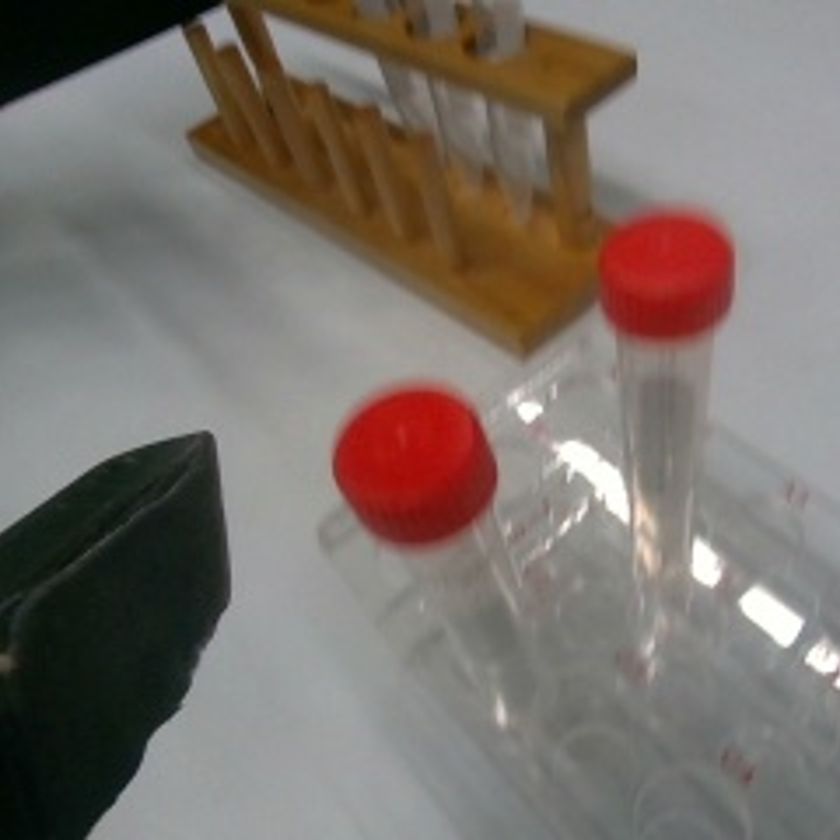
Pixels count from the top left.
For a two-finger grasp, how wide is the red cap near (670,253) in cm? 2.0
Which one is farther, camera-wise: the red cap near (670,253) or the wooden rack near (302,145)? wooden rack
